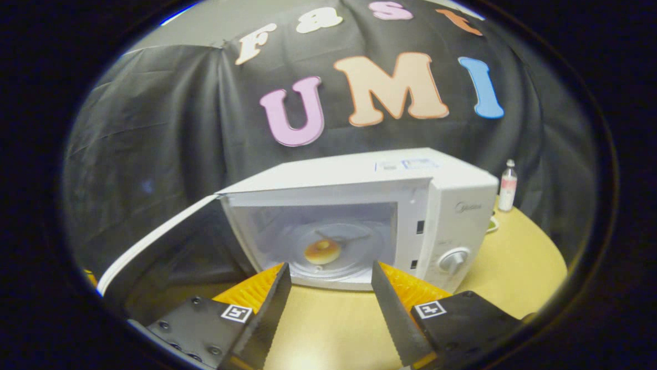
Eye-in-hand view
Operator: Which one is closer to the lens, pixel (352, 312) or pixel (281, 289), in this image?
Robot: pixel (281, 289)
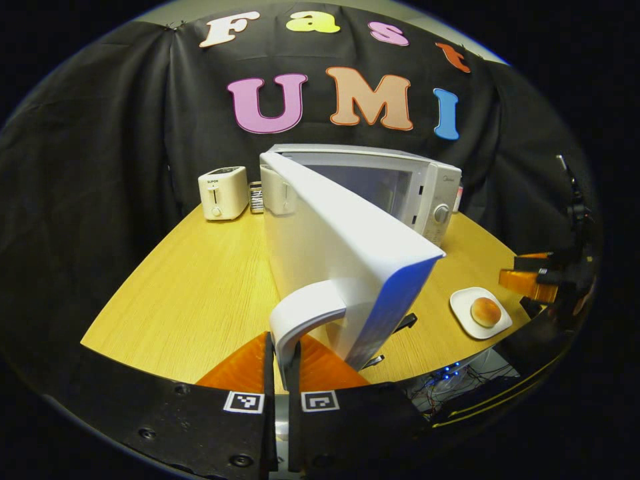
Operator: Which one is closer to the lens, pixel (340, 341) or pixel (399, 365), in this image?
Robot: pixel (340, 341)
